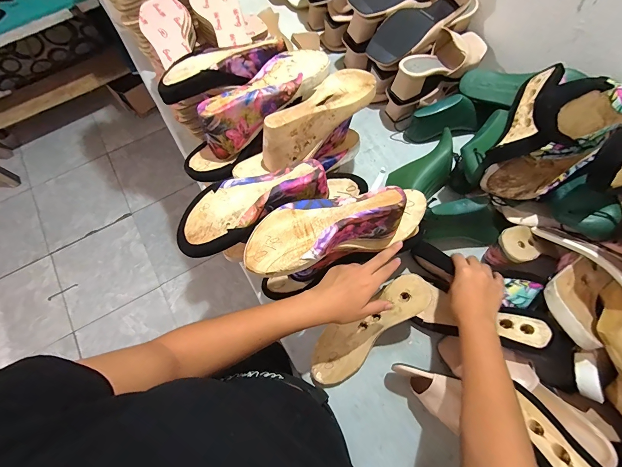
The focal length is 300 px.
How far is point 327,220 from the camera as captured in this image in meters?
0.380

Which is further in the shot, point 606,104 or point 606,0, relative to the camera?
point 606,0

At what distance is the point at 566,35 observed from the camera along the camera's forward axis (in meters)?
0.541

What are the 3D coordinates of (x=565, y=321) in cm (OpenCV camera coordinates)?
(36.1, 12.4, 43.1)

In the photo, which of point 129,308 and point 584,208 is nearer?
point 584,208

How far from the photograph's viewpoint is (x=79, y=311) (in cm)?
138.3

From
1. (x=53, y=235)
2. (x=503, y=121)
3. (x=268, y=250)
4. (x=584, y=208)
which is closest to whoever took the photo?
(x=268, y=250)

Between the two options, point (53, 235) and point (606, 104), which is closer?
point (606, 104)

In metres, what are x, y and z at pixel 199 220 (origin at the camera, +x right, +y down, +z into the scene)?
(-0.144, -0.017, 0.392)

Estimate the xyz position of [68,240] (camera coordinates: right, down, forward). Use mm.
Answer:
(-1189, 35, 1488)

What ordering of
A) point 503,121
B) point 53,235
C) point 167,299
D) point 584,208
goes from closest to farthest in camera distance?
point 584,208
point 503,121
point 167,299
point 53,235

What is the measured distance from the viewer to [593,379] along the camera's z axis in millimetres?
427

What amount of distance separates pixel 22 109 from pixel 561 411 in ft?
7.246

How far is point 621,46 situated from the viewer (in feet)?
1.585

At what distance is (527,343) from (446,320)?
0.116m

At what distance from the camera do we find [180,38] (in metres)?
0.565

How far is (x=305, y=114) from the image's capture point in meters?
0.455

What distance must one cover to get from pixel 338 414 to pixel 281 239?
334 mm

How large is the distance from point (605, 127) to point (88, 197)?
6.546 ft

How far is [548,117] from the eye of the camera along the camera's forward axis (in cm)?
39.4

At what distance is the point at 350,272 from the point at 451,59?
1.892 ft

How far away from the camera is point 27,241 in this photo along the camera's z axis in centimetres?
156.4

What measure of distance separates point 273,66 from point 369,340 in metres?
0.474
